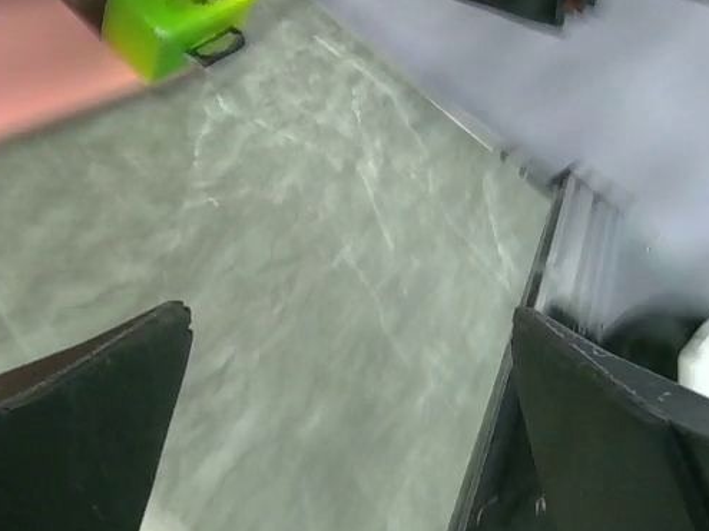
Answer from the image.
**What's the depth to the spot at pixel [543, 156]? No need to be exact.**
about 674 mm

**From where this photo was taken, how far away is the spot at pixel [540, 394]? No need to be exact.**
about 123 mm

**Now determine: the spot at pixel [89, 498] or the spot at pixel [229, 318], which is farther from the camera?**
the spot at pixel [229, 318]

**At what distance from the camera does the spot at pixel [234, 490] appear? No need to be exact.**
about 361 mm

**How much distance separates the camera from the spot at pixel [122, 451]? No need to be exact.**
about 112 mm

